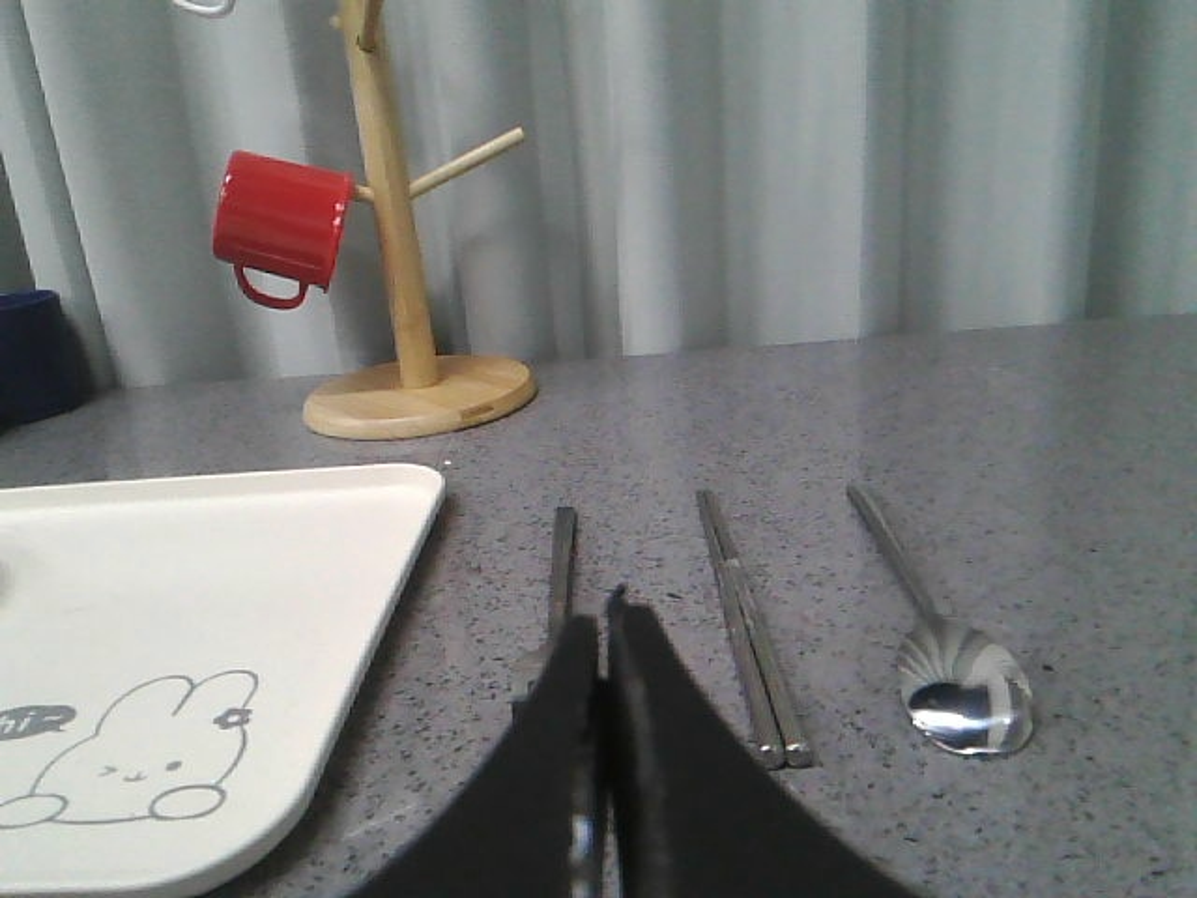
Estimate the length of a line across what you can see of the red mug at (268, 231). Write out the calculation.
Physical size ≈ 6.8 cm
Opposite edges: (216, 220), (338, 247)
Size in the image = √((338 - 216)² + (247 - 220)²) = 125 px
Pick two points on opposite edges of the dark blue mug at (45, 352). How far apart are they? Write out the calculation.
Physical size ≈ 8.7 cm
Opposite edges: (45, 290), (45, 416)
Size in the image = 416 - 290 = 126 px
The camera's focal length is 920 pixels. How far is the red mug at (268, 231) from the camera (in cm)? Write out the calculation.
Depth = focal length × physical size / size in the image = 920 × 6.8 / 125 = 50.0 cm
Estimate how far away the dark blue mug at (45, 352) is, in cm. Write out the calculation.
Depth = focal length × physical size / size in the image = 920 × 8.7 / 126 = 63.5 cm
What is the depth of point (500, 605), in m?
0.352
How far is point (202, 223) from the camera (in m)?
0.687
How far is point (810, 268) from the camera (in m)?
0.660
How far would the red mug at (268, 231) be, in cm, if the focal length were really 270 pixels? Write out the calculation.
Depth = focal length × physical size / size in the image = 270 × 6.8 / 125 = 14.7 cm
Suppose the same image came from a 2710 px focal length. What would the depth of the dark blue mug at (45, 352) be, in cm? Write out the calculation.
Depth = focal length × physical size / size in the image = 2710 × 8.7 / 126 = 187.1 cm
